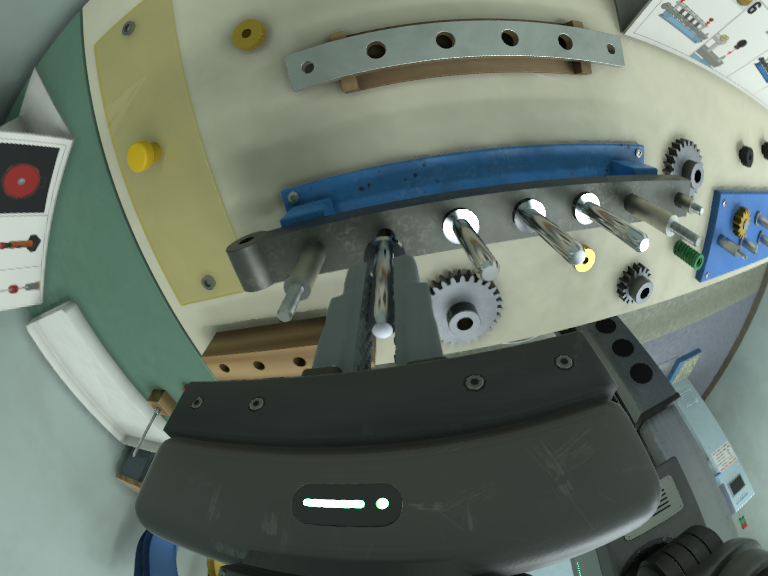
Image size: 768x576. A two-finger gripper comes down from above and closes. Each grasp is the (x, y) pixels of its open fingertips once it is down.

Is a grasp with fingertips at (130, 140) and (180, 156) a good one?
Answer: Yes

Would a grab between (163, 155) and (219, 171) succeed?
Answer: No

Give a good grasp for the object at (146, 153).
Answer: [[146, 121], [164, 181]]

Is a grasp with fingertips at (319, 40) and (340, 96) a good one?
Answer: No

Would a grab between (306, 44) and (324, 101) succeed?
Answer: No

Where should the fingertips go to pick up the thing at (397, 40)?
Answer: [[464, 16], [477, 74]]

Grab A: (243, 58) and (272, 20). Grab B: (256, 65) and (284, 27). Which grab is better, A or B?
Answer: A

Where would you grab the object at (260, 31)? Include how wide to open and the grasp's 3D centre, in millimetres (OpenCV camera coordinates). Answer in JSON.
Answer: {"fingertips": [[237, 60], [271, 13]], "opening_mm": 49, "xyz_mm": [-107, -206, 165]}

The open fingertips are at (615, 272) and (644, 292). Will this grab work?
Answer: Yes

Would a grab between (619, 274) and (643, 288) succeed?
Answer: Yes

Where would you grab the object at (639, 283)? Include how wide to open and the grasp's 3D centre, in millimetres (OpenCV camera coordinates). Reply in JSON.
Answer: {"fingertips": [[622, 308], [645, 257]], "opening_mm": 75, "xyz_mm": [313, -5, 278]}

